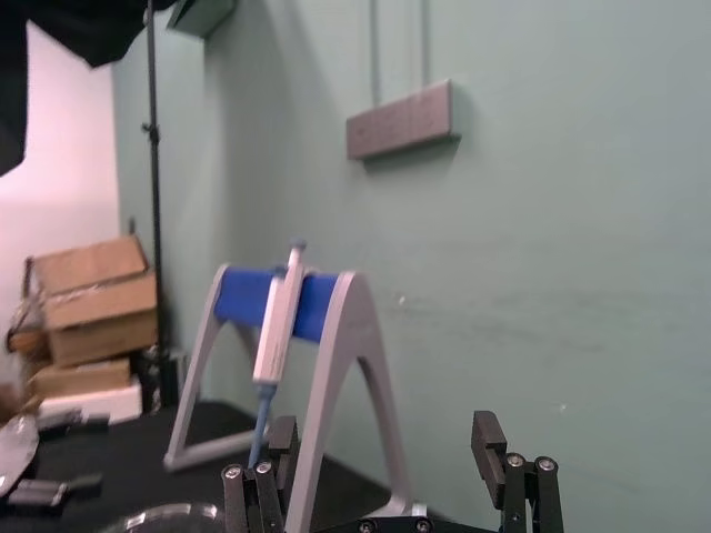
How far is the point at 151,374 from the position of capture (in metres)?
1.705

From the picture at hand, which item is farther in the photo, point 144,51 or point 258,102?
point 144,51

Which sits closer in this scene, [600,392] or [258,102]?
[600,392]

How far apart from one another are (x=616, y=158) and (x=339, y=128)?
59.2 cm

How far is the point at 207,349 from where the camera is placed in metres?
0.603

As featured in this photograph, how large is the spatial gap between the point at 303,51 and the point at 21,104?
2.395ft

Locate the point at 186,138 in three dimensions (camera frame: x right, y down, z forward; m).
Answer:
(-0.667, -0.521, 1.673)

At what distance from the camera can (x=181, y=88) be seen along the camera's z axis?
168.3cm

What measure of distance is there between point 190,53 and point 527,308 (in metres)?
1.543

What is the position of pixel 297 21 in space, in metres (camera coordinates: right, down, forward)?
(-0.157, -0.631, 1.087)

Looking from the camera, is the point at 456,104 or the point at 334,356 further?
the point at 456,104

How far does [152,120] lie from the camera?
1.091 metres

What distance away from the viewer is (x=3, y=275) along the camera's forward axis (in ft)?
7.156

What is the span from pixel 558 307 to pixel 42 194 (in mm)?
2598

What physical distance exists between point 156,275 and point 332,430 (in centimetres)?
60.9

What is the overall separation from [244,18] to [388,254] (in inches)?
35.83

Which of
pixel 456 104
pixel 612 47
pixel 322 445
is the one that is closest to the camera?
pixel 322 445

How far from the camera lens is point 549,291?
2.135 feet

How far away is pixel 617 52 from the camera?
1.859ft

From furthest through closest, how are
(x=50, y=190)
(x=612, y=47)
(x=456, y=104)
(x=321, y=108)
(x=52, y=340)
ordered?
(x=50, y=190) → (x=52, y=340) → (x=321, y=108) → (x=456, y=104) → (x=612, y=47)

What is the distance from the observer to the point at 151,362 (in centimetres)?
170.0

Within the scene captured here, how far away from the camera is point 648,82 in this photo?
543 millimetres

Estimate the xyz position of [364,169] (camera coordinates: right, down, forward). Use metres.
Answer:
(0.011, -0.223, 0.935)
